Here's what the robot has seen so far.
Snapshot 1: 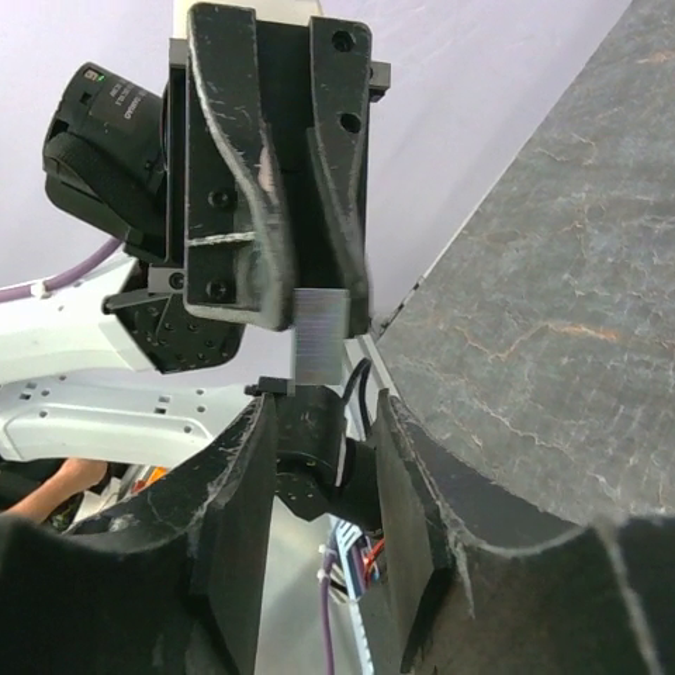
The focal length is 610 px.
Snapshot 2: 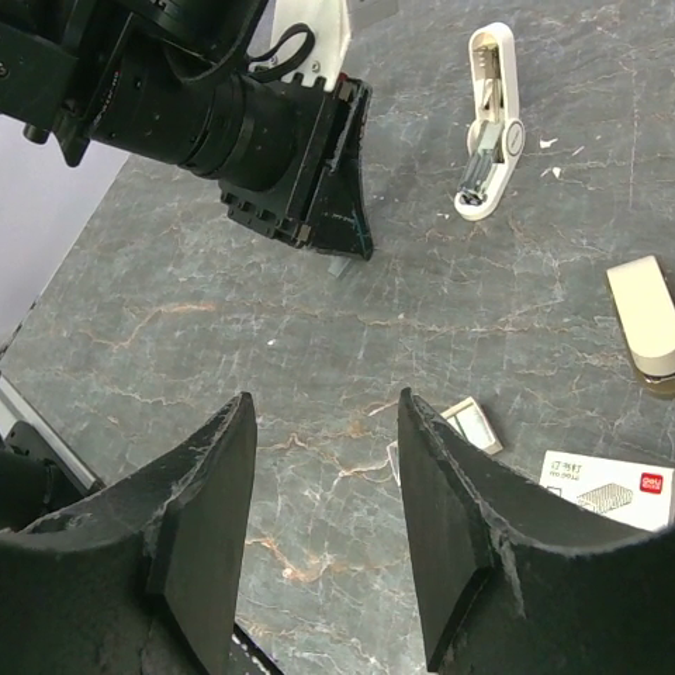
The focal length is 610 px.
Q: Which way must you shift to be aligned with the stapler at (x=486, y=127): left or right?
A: right
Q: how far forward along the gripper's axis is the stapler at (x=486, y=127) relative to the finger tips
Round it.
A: roughly 26 centimetres
